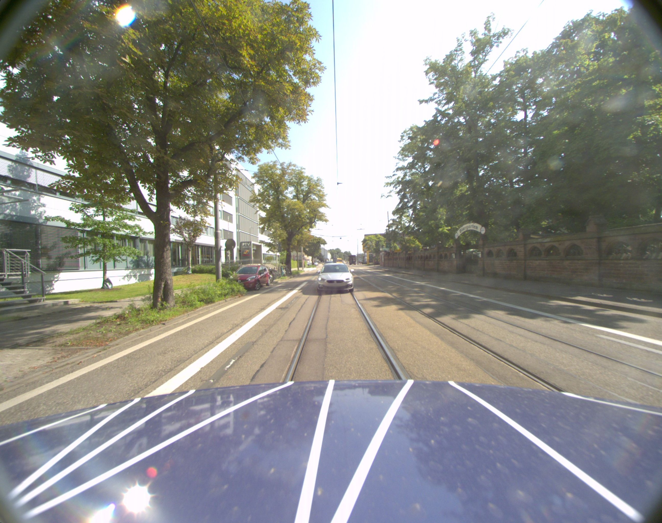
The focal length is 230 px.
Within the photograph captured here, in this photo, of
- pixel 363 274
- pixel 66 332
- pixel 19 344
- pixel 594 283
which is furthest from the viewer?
pixel 363 274

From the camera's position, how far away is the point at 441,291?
11444mm

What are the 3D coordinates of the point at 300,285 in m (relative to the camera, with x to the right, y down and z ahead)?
(-2.22, 1.54, 16.34)

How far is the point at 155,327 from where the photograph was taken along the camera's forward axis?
6.29 m

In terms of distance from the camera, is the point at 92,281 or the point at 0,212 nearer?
the point at 0,212

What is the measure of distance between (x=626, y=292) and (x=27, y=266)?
79.4 feet

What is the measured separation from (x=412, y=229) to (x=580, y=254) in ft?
84.0

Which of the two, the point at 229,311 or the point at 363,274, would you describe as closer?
the point at 229,311

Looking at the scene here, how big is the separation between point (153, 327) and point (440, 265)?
2263 cm

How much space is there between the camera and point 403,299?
9.35 m

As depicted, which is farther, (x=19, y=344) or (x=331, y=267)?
(x=331, y=267)

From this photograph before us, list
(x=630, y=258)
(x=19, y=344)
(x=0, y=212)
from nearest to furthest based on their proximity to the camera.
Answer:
(x=19, y=344)
(x=630, y=258)
(x=0, y=212)

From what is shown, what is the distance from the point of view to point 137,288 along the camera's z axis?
15414 mm

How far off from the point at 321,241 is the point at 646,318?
6073 centimetres

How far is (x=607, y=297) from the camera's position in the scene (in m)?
7.88

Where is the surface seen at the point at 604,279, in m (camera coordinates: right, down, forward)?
(10.42, 0.60, 8.91)

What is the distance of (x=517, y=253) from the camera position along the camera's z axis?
43.9 feet

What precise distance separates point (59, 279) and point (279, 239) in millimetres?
14565

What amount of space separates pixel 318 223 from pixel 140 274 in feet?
53.3

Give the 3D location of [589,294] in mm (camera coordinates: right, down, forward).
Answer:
(9498, 1129, 8591)

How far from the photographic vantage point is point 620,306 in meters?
6.87

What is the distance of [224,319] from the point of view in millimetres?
7188

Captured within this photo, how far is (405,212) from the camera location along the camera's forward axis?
3589cm
